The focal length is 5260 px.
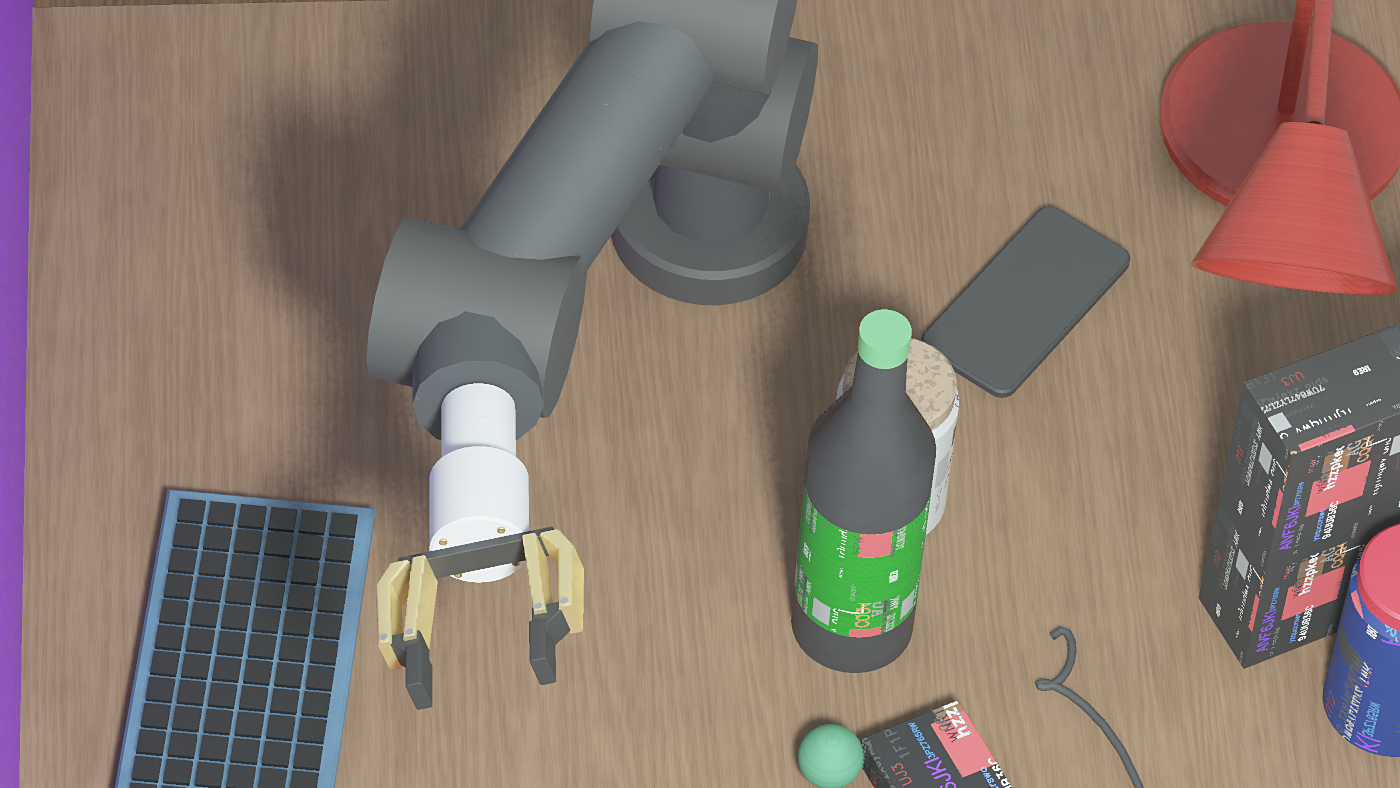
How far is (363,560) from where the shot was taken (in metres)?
3.257

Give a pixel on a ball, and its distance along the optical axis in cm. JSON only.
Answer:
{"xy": [830, 756], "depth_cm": 315.9}

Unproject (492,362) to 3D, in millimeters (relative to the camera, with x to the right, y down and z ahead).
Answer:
(-119, -18, 3024)

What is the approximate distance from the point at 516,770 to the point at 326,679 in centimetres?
12.9

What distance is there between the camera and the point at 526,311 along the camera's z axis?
3.047 m

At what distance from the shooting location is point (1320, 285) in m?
3.181

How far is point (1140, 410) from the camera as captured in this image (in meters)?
3.366

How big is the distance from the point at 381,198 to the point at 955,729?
1.823 ft

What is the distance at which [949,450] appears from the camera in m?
3.241

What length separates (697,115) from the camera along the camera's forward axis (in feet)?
10.632

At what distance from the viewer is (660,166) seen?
3.359 meters

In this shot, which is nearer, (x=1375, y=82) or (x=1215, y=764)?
(x=1215, y=764)

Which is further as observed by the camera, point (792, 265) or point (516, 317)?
point (792, 265)

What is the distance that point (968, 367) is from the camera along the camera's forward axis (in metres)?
3.371

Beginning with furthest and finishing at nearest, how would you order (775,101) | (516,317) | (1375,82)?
1. (1375,82)
2. (775,101)
3. (516,317)

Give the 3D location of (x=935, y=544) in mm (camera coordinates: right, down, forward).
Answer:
(148, 94, 3298)

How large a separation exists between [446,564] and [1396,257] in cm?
78.8

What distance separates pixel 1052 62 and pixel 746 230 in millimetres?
279

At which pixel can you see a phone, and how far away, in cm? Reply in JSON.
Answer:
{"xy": [1026, 301], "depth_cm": 340.4}
